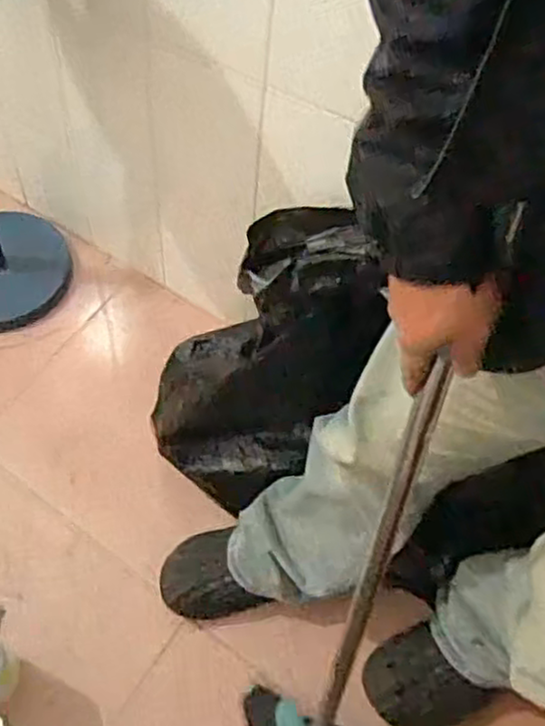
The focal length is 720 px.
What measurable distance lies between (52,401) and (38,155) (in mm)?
486

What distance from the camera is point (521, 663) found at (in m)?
0.764

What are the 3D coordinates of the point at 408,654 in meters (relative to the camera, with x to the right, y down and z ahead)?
(0.183, 0.408, 1.104)

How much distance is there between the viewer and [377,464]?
788mm

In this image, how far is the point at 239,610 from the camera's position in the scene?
1.133m

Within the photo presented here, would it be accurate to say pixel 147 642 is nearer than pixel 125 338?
Yes

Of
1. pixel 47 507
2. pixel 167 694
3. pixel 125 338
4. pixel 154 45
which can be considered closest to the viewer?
pixel 154 45

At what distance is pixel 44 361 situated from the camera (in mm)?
1336

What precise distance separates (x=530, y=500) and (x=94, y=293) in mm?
863

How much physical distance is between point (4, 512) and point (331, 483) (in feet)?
1.850

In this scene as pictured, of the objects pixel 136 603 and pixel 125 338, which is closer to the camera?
pixel 136 603

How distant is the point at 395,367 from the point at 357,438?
9.7 centimetres

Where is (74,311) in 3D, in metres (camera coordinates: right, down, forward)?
(-0.394, -0.103, 1.383)

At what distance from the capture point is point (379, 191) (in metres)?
0.462

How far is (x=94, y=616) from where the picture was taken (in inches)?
43.29

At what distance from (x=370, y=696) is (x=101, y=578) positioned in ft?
1.369

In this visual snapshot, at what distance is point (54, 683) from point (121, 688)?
0.097m

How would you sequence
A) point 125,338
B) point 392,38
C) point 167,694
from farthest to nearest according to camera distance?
1. point 125,338
2. point 167,694
3. point 392,38

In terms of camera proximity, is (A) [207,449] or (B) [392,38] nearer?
(B) [392,38]

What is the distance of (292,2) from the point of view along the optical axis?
839 mm

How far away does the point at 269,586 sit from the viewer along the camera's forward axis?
3.477ft

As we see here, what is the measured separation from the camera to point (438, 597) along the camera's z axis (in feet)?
3.663

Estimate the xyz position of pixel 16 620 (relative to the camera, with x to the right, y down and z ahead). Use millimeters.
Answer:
(-385, 380, 1069)
